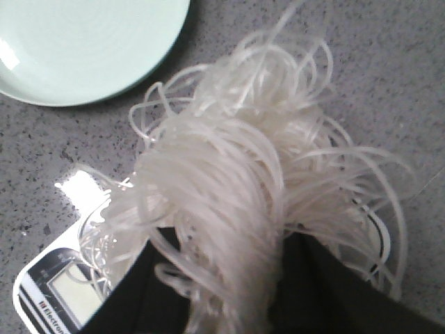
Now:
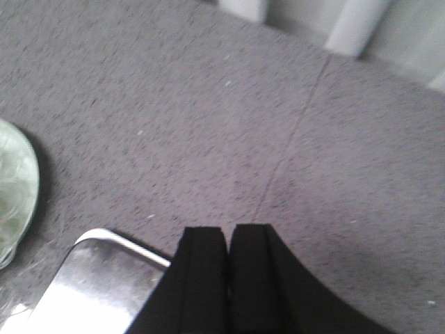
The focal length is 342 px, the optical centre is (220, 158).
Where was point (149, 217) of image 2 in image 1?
hidden
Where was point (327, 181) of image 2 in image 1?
out of view
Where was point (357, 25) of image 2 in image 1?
out of view
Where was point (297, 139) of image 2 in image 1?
out of view
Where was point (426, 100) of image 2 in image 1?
out of view
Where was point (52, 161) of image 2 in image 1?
out of view
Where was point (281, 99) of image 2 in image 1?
out of view
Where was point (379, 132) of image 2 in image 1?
out of view
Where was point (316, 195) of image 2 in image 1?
out of view
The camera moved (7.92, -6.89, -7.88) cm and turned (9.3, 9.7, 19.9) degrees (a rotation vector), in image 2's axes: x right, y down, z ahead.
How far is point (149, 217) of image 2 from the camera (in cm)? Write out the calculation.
In image 1: hidden, so can't triangulate
Depth by eye ≈ 34.5 cm
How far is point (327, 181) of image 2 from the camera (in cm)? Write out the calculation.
In image 1: out of view, so can't triangulate
Depth by eye ≈ 36.6 cm
